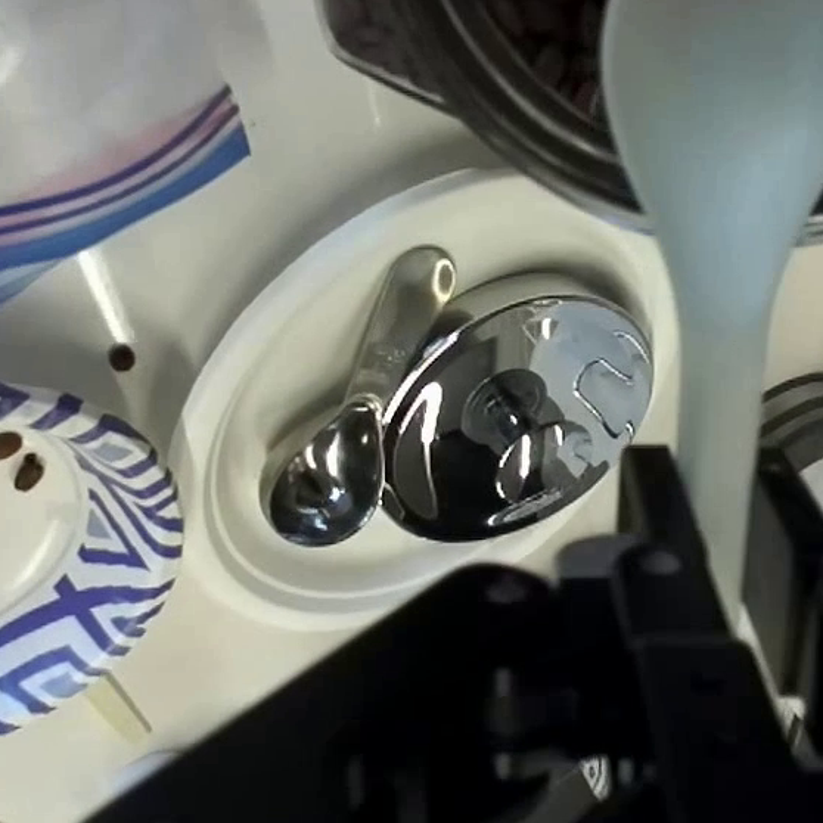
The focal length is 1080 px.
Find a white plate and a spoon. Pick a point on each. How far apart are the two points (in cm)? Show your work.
White plate: pixel (275, 373), depth ≈ 37.3 cm
Spoon: pixel (320, 491), depth ≈ 39.0 cm
Offset across the image ≈ 4.4 cm
Depth offset = 39.0 − 37.3 = 1.7 cm
Total distance = √(offset across the image² + depth offset²) = √(4.4² + 1.7²) = 4.7 cm
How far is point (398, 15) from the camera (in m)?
0.184
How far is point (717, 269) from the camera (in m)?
0.149
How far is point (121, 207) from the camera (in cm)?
22.8
